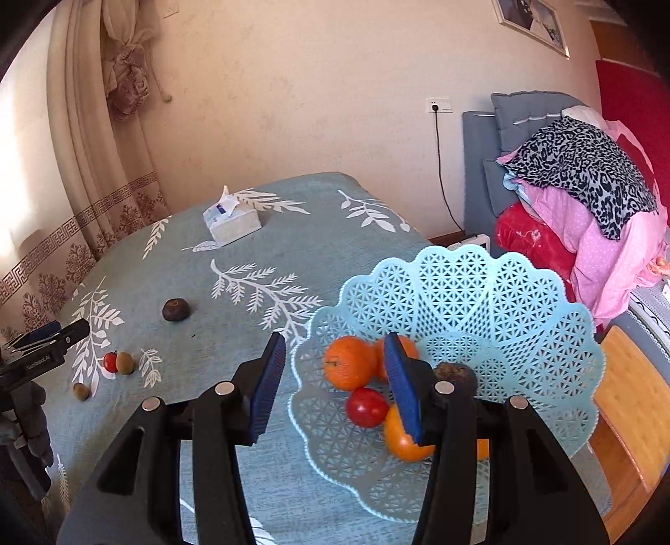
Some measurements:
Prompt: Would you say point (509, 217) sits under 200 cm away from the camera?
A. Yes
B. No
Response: A.

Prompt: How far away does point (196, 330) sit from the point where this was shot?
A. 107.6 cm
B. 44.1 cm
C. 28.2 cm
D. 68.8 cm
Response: C.

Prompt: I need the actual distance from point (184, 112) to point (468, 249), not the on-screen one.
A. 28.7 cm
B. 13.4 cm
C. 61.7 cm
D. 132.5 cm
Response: D.

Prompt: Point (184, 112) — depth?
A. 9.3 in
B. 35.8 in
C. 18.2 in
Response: B.

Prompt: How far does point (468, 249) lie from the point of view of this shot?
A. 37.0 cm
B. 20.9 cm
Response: B.

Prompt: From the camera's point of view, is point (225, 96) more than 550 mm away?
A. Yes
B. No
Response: A.

